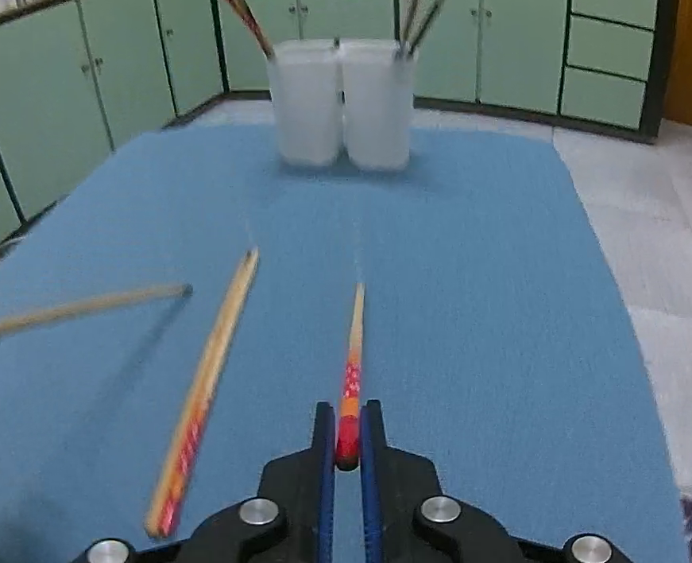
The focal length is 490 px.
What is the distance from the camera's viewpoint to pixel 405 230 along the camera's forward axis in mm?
411

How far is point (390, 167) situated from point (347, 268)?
17.7 cm

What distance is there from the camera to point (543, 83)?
6.076 ft

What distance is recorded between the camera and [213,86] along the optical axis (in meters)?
2.306

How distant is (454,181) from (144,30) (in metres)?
1.857

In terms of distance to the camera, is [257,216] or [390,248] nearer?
[390,248]

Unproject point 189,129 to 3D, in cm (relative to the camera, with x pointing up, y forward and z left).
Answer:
(21.7, 64.6, 22.2)

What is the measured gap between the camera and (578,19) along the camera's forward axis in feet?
5.320

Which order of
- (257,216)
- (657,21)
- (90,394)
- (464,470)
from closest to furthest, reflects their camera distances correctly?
(464,470), (90,394), (257,216), (657,21)

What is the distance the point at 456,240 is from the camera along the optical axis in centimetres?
39.5

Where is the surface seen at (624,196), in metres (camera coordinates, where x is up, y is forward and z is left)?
(0.293, 1.461, -0.951)

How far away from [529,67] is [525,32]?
0.526 ft

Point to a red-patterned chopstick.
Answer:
(352, 365)

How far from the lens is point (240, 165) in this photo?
1.749ft

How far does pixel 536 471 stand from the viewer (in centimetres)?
22.9

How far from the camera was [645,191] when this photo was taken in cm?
149.8

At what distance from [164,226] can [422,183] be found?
255 millimetres

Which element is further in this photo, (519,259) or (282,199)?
(282,199)
